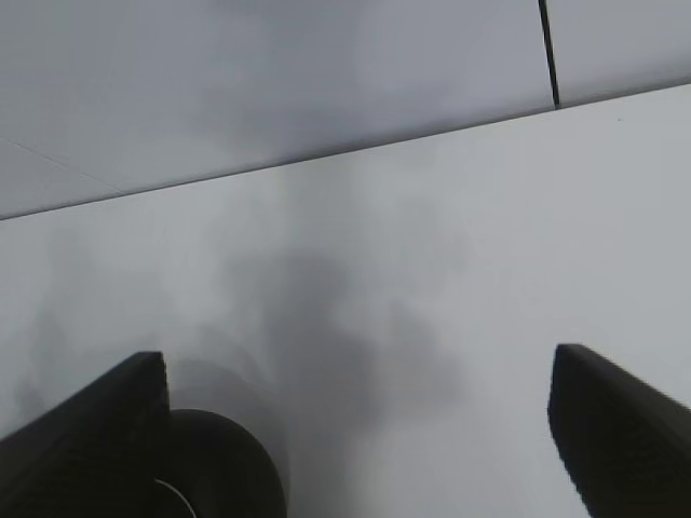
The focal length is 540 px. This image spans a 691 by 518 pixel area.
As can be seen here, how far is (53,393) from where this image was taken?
477 mm

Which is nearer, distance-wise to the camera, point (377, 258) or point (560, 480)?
point (560, 480)

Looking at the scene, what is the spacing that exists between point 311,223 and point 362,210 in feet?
0.149

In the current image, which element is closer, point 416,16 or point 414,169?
point 416,16

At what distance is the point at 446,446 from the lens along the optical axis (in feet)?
1.157

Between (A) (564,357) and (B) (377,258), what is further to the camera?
(B) (377,258)

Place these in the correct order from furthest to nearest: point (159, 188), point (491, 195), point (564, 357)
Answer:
point (159, 188), point (491, 195), point (564, 357)

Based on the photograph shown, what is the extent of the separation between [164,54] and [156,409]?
30.3 cm

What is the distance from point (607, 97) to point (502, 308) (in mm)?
197

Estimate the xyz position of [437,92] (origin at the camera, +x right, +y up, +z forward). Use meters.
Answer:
(0.071, 0.114, 0.418)

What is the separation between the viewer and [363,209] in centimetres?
44.6

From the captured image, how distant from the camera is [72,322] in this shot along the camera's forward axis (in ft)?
1.646

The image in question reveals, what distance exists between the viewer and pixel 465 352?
374mm

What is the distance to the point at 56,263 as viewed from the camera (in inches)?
21.10

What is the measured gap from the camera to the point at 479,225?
1.339 ft

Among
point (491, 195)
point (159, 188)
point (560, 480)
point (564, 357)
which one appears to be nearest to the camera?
point (564, 357)

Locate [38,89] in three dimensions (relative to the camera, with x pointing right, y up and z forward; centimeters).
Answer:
(-21.6, 10.7, 38.4)

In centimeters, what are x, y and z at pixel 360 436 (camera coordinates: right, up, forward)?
(1.0, -13.6, 37.5)

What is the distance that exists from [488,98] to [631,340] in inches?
8.13

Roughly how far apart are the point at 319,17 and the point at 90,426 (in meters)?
0.301

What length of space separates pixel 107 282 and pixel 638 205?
448 mm

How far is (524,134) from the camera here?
0.424m

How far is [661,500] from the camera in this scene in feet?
0.268
